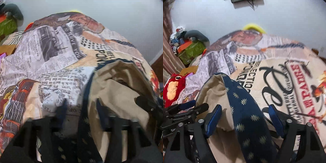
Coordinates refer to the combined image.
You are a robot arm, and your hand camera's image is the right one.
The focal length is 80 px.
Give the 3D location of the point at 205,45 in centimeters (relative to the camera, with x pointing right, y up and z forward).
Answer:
(-81.3, 77.4, 134.5)

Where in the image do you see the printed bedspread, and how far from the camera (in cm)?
[287, 87], 18.4 cm

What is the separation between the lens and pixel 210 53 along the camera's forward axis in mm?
415

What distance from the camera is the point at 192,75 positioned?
38.9cm

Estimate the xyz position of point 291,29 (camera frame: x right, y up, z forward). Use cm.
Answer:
(68.9, 78.1, 77.8)

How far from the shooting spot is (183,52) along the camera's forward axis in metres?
0.98

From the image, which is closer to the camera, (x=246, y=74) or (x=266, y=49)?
(x=246, y=74)

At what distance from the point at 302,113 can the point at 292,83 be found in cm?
9.0

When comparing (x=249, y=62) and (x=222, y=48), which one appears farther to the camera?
(x=222, y=48)

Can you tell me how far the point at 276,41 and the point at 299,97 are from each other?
1.030 ft

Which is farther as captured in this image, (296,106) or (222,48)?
(222,48)

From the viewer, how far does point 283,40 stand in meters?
0.34

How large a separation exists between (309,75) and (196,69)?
0.80m

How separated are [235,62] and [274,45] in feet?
0.70

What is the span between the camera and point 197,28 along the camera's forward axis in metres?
1.01

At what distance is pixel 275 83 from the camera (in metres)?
0.20

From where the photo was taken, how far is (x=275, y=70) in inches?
8.80

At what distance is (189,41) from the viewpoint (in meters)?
0.98

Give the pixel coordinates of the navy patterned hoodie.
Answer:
(243, 106)
